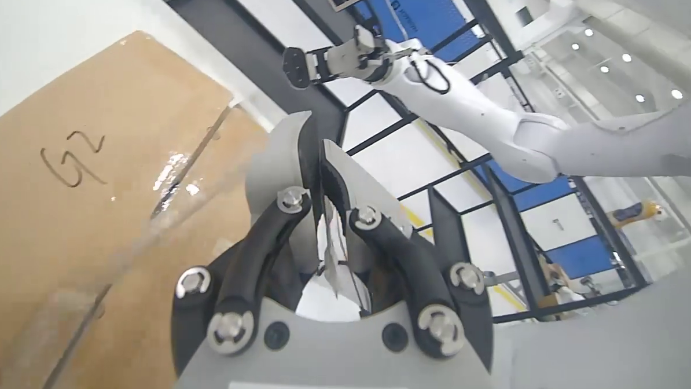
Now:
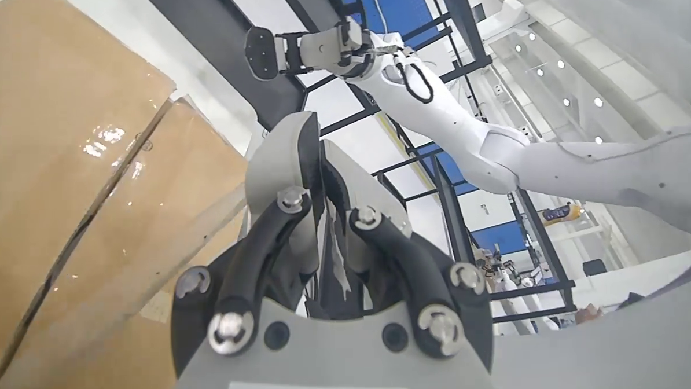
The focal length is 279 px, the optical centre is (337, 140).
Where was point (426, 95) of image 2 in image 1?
[443, 87]
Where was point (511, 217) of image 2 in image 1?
[591, 233]
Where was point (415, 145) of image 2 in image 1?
[469, 158]
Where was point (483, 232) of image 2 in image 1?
[559, 250]
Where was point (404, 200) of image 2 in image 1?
[459, 214]
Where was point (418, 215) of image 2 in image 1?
[476, 228]
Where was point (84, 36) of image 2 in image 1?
[167, 63]
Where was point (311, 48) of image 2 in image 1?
[335, 59]
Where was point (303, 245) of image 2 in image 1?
on the gripper
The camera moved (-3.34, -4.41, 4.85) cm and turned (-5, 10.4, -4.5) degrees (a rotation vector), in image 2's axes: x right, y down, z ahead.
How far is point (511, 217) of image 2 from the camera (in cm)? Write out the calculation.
Same point in image 1: (591, 233)
Lens distortion: too large to triangulate
Depth by eye ≈ 464.1 cm
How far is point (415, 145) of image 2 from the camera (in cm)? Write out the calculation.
Same point in image 1: (469, 158)
Lens distortion: small
Corrected for the turn = (469, 158) rotated by (5, -10.4, 4.5) degrees = (410, 141)
Shift in x = 410 − 415 = -5 px, too small to triangulate
Depth by eye ≈ 372.9 cm
